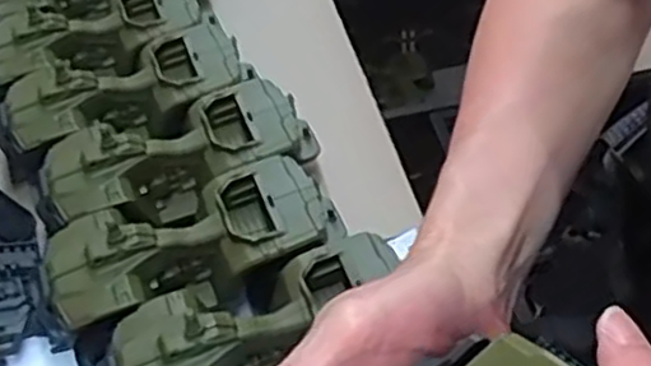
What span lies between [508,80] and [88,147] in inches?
12.28

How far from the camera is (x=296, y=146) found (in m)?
0.568

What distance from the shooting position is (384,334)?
0.267m

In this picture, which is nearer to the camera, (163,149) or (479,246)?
(479,246)

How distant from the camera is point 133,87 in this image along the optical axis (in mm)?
616

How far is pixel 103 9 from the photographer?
0.727m

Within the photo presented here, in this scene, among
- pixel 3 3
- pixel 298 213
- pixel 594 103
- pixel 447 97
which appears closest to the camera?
pixel 594 103

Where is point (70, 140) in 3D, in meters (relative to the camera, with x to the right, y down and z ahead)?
(-0.174, -0.029, 0.571)

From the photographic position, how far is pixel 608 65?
0.363m

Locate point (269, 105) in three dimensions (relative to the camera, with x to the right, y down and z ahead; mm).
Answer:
(-39, -55, 586)

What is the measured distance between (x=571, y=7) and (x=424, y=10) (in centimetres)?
120.1

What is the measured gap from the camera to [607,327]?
227mm

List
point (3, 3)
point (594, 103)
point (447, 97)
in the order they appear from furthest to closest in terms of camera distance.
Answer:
point (447, 97), point (3, 3), point (594, 103)

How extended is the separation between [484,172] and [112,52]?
43.7 cm

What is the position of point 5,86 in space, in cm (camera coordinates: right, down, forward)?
(-23.9, -7.2, 62.3)

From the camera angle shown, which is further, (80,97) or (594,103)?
(80,97)

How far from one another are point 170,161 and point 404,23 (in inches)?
40.87

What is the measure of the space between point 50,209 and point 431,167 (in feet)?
2.398

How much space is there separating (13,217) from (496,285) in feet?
1.303

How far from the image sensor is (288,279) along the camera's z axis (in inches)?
19.81

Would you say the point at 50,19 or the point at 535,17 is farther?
the point at 50,19

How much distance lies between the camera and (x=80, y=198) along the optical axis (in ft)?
1.770

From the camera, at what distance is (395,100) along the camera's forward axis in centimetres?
155.3
